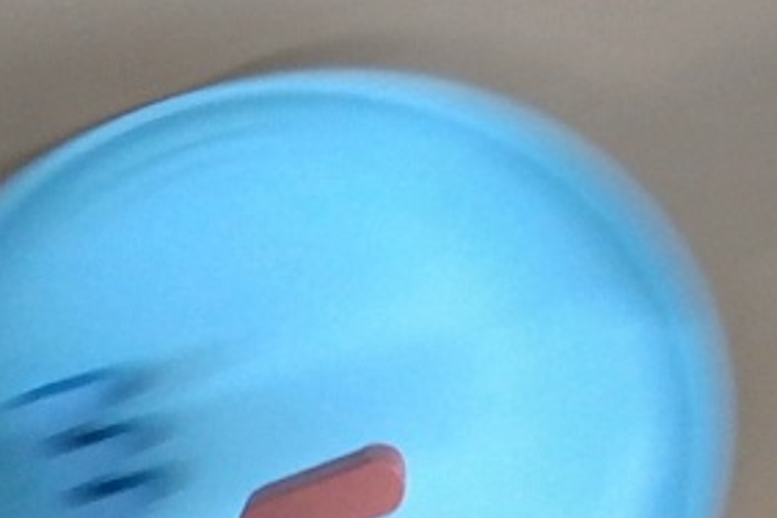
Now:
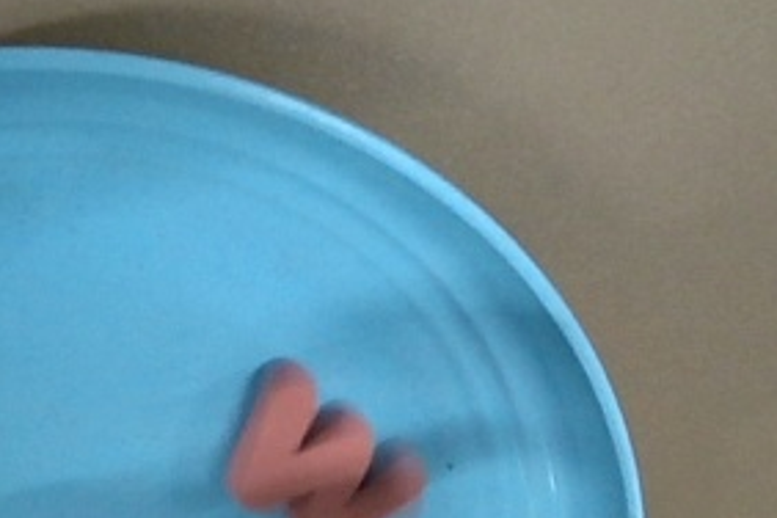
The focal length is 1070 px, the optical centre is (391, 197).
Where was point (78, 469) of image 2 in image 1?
[300, 372]
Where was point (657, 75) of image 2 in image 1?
[694, 42]
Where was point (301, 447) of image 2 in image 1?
moved
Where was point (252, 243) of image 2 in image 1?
[412, 195]
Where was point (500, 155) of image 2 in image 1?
[583, 113]
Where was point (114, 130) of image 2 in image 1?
[314, 123]
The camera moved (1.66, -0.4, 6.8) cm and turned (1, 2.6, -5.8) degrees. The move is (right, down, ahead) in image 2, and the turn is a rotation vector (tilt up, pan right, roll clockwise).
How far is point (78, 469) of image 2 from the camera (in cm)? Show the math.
In image 1: (300, 372)
Lens distortion: small
Corrected for the turn = (300, 372) rotated by (-1, -2.6, 5.8) degrees = (232, 380)
Shift in x = 232 − 78 = 154 px
Pixels from centre = 232 − 391 = -159 px
Depth = (focal length × move right − pixels from centre × move ahead) ÷ shift = (1070 × 1.66 − (-159) × 6.8) ÷ 154 = (1776.2 − (-1081.2)) ÷ 154 = 2857.4 ÷ 154 = 18.6 cm
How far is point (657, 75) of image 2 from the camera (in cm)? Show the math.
In image 1: (694, 42)
Lens distortion: small
Corrected for the turn = (694, 42) rotated by (-1, -2.6, 5.8) degrees = (655, 91)
Shift in y = 91 − 75 = 16 px
Pixels from centre = 91 − 197 = -106 px
Depth = (focal length × move down − pixels from centre × move ahead) ÷ shift = (1070 × (-0.4) − (-106) × 6.8) ÷ 16 = (-428 − (-720.8)) ÷ 16 = 292.8 ÷ 16 = 18.3 cm
